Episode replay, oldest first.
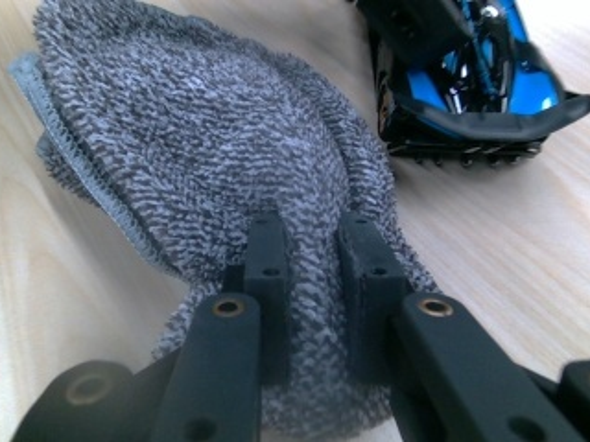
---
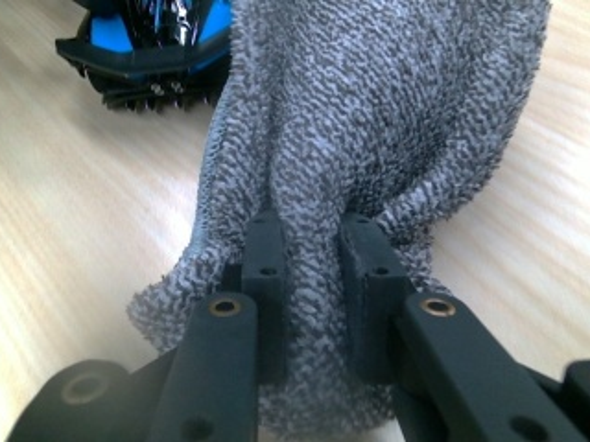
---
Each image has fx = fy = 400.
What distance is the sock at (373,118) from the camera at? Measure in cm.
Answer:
8.8
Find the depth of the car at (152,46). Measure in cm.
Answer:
13.5
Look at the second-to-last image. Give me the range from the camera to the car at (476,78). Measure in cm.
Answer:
15.8
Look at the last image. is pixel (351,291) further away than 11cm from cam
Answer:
nope
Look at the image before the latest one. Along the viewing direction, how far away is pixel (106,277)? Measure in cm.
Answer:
14.3
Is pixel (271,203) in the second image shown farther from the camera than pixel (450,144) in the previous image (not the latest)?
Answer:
nope
